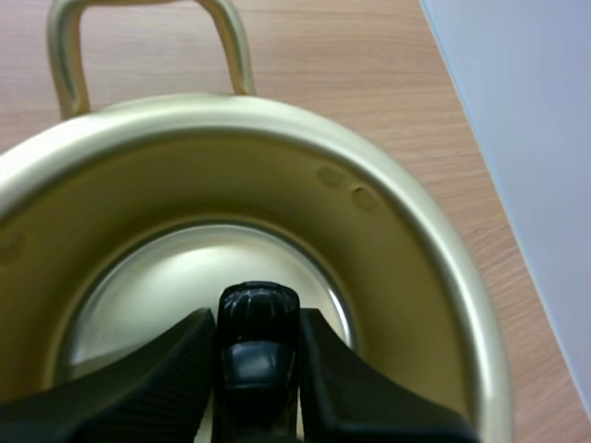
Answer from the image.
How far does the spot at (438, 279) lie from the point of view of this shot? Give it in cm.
11.9 cm
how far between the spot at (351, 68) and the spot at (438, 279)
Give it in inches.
6.1 in
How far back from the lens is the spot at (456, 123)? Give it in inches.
9.3 in
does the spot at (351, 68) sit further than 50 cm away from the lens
no
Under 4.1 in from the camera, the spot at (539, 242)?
no
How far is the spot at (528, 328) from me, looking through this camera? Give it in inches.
8.1 in
